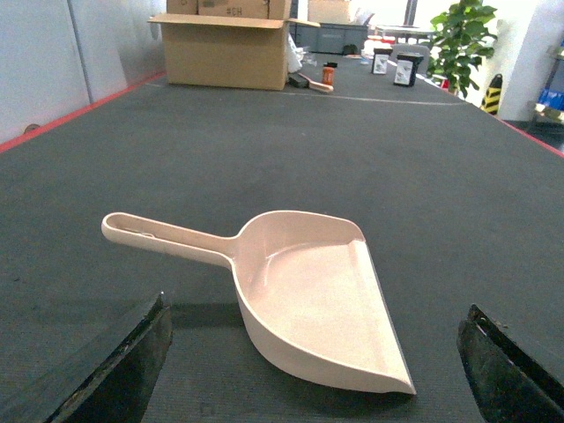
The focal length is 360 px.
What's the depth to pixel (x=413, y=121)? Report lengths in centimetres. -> 109.6 cm.
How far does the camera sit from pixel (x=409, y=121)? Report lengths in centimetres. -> 109.4 cm.
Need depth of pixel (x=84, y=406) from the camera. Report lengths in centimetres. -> 6.5 cm.
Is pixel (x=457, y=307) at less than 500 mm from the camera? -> Yes.
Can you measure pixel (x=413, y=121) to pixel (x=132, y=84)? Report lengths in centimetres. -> 105.5 cm.
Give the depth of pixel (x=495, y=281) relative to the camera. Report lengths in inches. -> 17.1 in.
